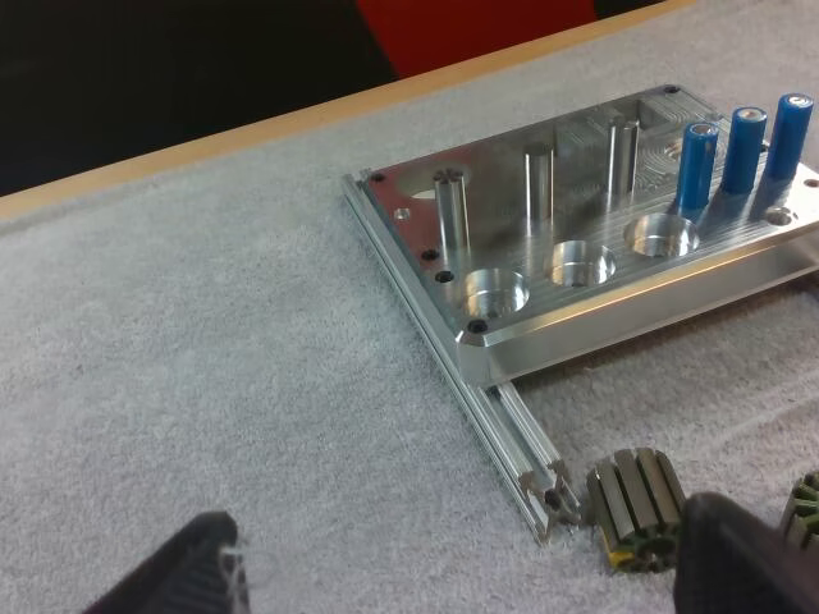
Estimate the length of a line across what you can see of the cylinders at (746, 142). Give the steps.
True size ~ 4.9 cm
Edges: (737, 195), (752, 108)
Size in the image = sqrt((752 - 737)**2 + (195 - 108)**2) = 88 px
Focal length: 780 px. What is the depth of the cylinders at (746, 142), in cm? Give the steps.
Depth = focal length * true size / size in the image = 780 * 4.9 / 88 = 43.4 cm
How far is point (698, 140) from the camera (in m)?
0.42
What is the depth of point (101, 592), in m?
0.37
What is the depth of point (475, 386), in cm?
41.2
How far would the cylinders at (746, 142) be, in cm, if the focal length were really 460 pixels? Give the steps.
Depth = focal length * true size / size in the image = 460 * 4.9 / 88 = 25.6 cm
